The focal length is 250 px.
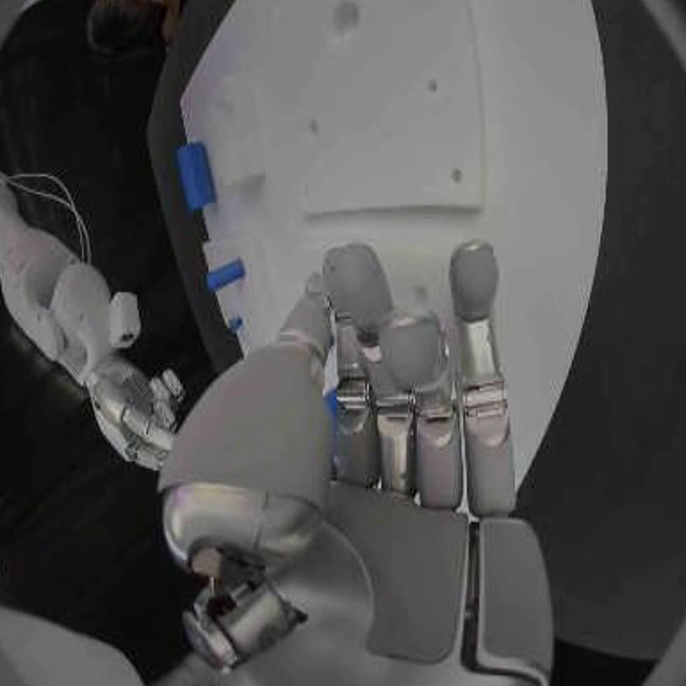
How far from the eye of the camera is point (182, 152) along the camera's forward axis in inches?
7.62

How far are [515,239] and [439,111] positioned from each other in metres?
0.052

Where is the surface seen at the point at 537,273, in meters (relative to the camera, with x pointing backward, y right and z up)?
(-0.081, 0.081, 0.024)

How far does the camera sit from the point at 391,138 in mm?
94

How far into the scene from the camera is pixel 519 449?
116 millimetres

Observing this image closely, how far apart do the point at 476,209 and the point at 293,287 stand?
14.7 cm

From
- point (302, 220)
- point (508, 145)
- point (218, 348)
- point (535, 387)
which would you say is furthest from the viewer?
point (218, 348)

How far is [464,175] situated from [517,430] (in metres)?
0.111

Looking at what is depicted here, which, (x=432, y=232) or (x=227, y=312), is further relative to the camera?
(x=227, y=312)

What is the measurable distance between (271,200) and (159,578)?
2.702 feet

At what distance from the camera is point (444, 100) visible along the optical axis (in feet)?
0.239

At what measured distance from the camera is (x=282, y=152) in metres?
0.145

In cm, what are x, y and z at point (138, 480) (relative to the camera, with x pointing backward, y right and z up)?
(-69.3, -81.8, -43.5)

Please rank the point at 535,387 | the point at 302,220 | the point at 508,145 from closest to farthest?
the point at 508,145
the point at 535,387
the point at 302,220

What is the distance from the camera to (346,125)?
0.105 metres

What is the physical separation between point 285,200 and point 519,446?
7.98 inches

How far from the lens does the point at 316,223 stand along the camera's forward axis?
15.5cm

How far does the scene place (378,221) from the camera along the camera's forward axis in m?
0.124

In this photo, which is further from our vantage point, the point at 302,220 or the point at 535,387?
the point at 302,220

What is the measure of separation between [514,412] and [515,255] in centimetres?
6.9

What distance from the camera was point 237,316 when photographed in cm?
28.8

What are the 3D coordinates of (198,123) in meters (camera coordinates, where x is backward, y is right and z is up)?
(-0.200, -0.161, 0.198)

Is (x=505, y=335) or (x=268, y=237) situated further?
(x=268, y=237)
